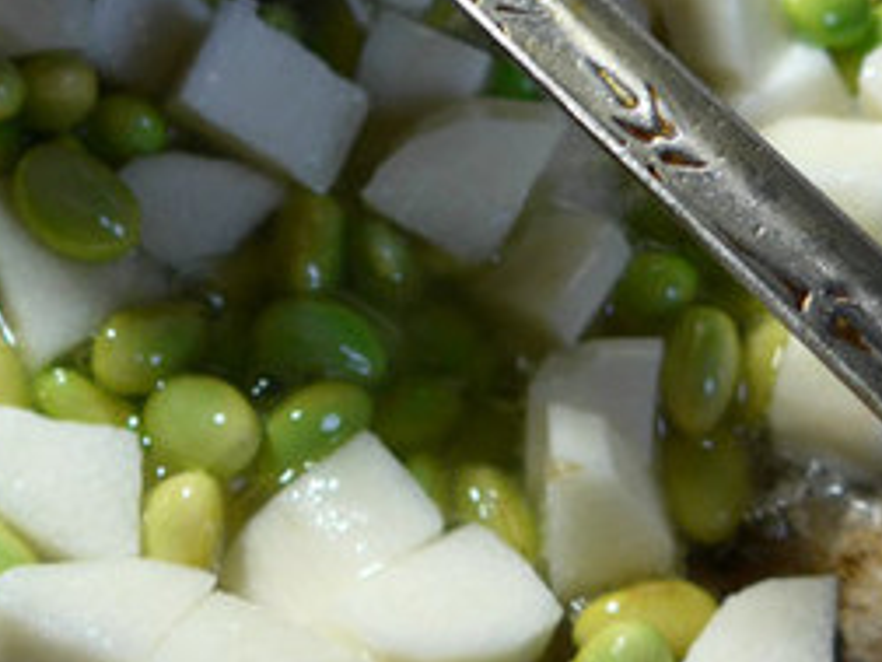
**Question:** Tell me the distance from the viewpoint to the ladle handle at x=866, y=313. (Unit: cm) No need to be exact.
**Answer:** 26 cm

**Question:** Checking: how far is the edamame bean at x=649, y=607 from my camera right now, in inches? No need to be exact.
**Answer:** 12 in

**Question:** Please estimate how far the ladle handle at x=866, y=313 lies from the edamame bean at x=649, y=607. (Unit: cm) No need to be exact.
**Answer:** 5 cm

